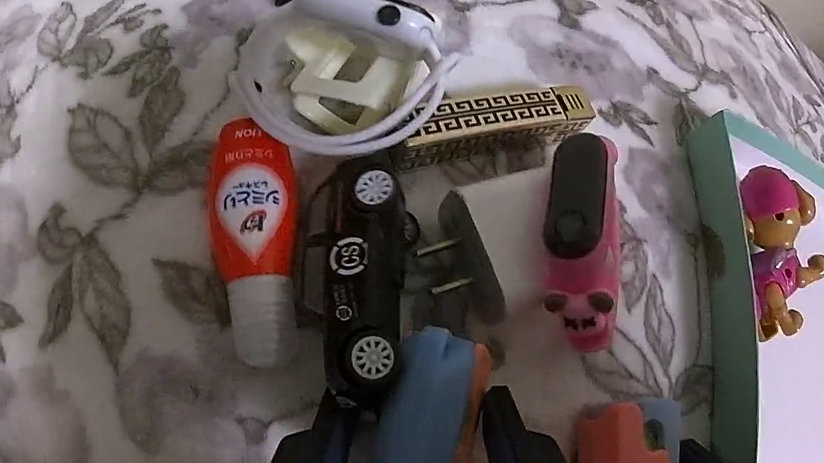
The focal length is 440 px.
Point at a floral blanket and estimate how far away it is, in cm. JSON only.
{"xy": [43, 368], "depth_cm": 10.7}
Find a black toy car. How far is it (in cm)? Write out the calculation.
Position in the image: (370, 227)
Opposite edges: (341, 401), (376, 153)
Size in the image = sqrt((376 - 341)**2 + (401 - 153)**2) = 250 px
Real size ~ 6.6 cm
Depth = focal length * real size / size in the image = 440 * 6.6 / 250 = 11.6 cm
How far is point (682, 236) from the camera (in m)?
0.167
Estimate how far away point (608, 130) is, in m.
0.172
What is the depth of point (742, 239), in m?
0.137
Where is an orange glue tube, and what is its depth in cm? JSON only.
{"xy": [251, 183], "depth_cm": 11.7}
